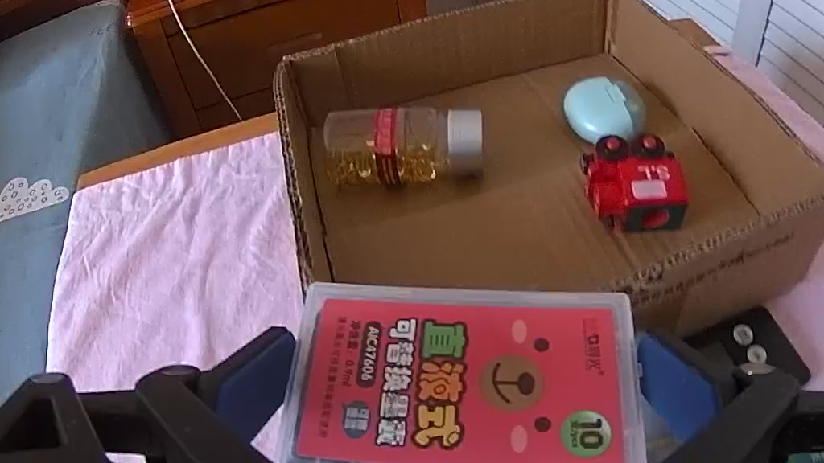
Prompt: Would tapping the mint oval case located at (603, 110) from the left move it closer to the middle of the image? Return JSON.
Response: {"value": "no"}

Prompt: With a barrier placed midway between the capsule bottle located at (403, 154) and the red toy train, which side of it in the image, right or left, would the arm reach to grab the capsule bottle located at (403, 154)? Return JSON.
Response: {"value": "left"}

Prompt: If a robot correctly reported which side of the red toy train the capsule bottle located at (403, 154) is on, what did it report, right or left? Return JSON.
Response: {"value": "left"}

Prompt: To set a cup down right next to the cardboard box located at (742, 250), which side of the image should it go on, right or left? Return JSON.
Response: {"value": "right"}

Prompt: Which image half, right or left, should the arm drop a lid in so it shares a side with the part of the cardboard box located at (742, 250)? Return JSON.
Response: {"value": "right"}

